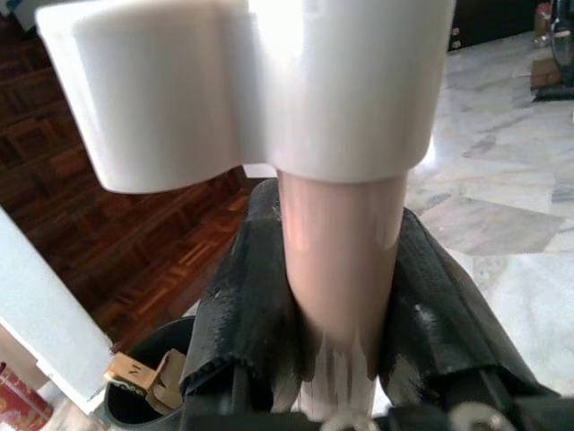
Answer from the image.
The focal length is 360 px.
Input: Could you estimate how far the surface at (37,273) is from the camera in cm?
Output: 89.2 cm.
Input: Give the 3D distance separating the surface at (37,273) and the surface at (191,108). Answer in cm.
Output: 103.8 cm.
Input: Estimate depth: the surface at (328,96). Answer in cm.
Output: 5.8 cm.
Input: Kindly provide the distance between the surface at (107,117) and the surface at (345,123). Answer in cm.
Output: 4.2 cm.
